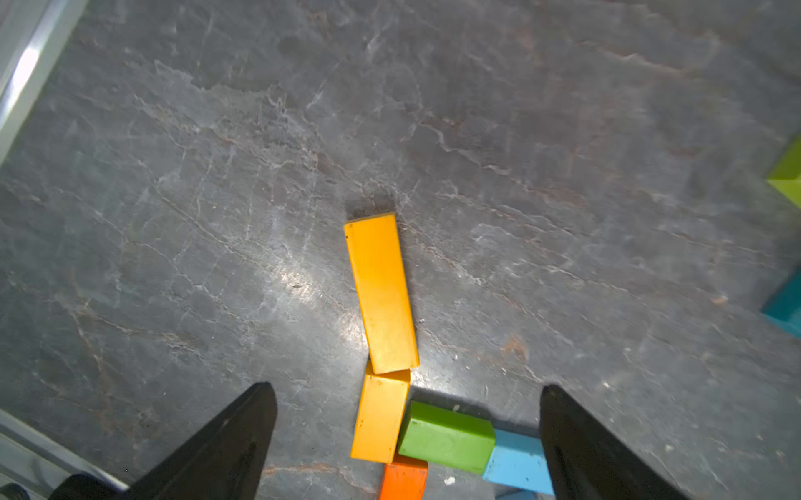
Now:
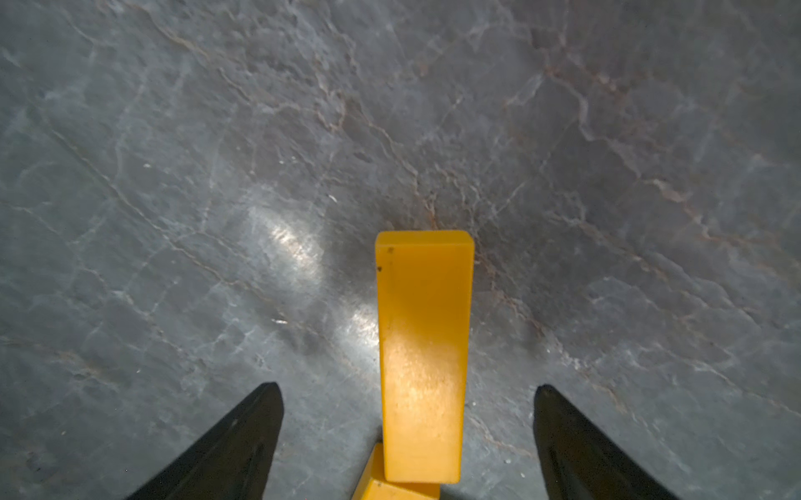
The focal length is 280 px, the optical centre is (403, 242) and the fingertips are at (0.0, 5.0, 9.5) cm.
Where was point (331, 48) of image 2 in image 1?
[306, 130]
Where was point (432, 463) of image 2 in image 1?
[400, 355]
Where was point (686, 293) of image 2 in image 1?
[528, 225]
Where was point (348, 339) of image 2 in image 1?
[339, 290]
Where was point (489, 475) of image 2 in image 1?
[446, 371]
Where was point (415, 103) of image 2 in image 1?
[353, 149]
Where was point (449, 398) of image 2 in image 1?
[401, 308]
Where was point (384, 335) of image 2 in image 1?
[358, 279]
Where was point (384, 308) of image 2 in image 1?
[354, 263]
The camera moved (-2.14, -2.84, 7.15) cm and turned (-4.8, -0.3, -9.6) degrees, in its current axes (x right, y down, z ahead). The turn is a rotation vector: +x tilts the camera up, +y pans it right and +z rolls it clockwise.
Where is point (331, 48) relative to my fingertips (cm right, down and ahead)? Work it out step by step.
Same point in image 1: (306, 130)
Lens distortion: small
Corrected for the turn = (306, 130) rotated by (4.8, 0.3, 9.6) degrees = (327, 87)
Disparity in y = 87 - 48 = 39 px
Pixels from centre = 87 - 242 = -155 px
Depth = (focal length * move down - pixels from centre * move ahead) / disparity = (280 * (-2.84) - (-155) * 7.15) / 39 = (-795.2 - (-1108.25)) / 39 = 313.05 / 39 = 8.0 cm
Right of the camera ≈ -2.1 cm
Down from the camera ≈ -5.2 cm
From the fingertips = (right, down, depth) - fingertips = (-2.1, -5.2, 8.0) - (0.0, 5.0, 9.5) = (-2.1, -10.2, -1.5) cm
Is that point where the fingertips would close? no
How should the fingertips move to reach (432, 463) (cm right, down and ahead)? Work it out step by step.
Same point in image 1: (400, 355)
Lens distortion: small
Corrected for the turn = (400, 355) rotated by (4.8, 0.3, 9.6) degrees = (385, 327)
Disparity in y = 327 - 463 = -136 px
Pixels from centre = 327 - 242 = 85 px
Depth = (focal length * move down - pixels from centre * move ahead) / disparity = (280 * (-2.84) - 85 * 7.15) / (-136) = (-795.2 - 607.75) / (-136) = -1402.95 / (-136) = 10.3 cm
Right of the camera ≈ 1.1 cm
Down from the camera ≈ 7.6 cm
From the fingertips = (right, down, depth) - fingertips = (1.1, 7.6, 10.3) - (0.0, 5.0, 9.5) = (1.1, 2.6, 0.8) cm
Is that point where the fingertips would close? no
